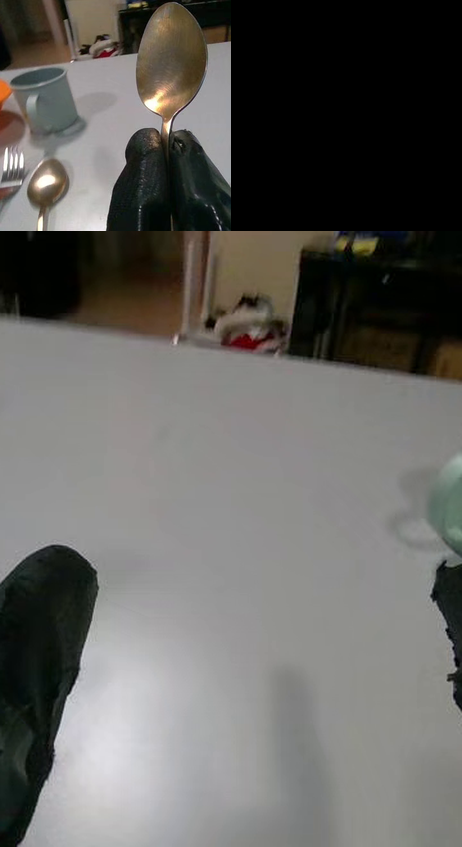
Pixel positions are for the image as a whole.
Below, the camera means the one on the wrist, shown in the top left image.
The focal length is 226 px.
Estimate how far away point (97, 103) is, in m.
0.404
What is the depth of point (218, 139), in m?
0.284
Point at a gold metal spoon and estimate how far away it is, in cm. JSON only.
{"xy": [171, 62], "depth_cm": 11.4}
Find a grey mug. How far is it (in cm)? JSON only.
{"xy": [44, 98], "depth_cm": 30.0}
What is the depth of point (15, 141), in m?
0.325
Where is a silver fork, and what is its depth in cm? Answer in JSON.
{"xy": [3, 179], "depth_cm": 25.1}
